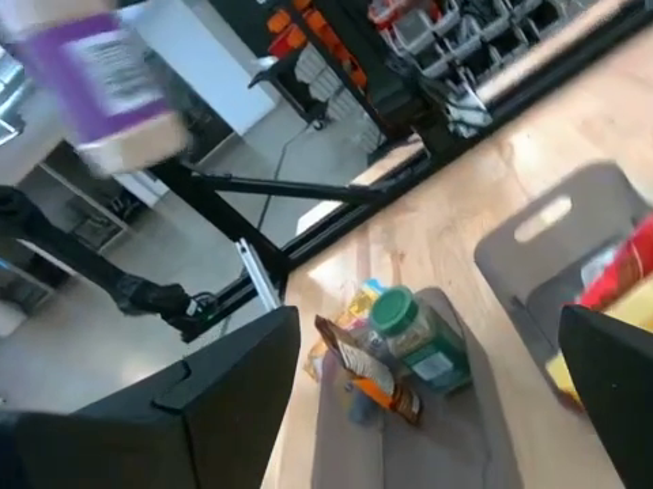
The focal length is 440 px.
I need to move sideways to line up with the lid located at [393, 307], and the move is 4 mm left.
The along-axis distance from the fingertips to the lid located at [393, 307] works out to 221 mm.
The straight-line distance between the gripper tips and the green-lidded jar is 256 mm.
